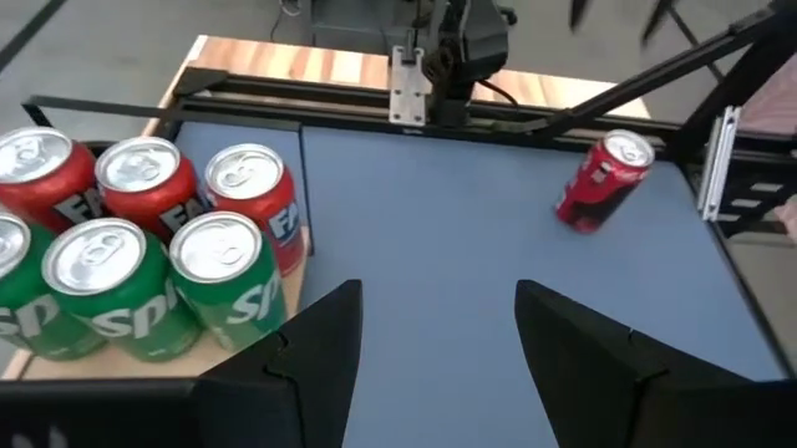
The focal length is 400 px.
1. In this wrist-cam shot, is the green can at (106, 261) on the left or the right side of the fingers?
Left for the green can at (106, 261).
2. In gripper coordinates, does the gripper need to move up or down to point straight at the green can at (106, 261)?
The gripper should go down.
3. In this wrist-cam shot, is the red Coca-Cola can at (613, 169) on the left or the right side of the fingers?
Right for the red Coca-Cola can at (613, 169).
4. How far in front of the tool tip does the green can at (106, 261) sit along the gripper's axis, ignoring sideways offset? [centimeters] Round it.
About 12 centimeters.
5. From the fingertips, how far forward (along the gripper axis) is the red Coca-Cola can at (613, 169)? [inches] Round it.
Roughly 13 inches ahead of the tips.
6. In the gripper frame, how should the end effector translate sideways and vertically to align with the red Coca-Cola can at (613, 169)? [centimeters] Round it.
Go 22 centimeters right and 3 centimeters down.
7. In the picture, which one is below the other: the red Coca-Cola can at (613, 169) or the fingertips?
The fingertips appear below the red Coca-Cola can at (613, 169) in the picture.
